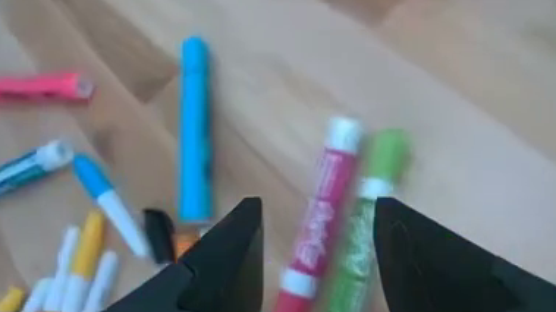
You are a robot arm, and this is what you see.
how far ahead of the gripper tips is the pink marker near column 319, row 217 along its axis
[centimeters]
Approx. 11.2cm
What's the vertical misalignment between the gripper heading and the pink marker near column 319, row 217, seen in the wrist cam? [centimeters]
Down by 6.8cm
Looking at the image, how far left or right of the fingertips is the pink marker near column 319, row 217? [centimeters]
Right by 1.2cm
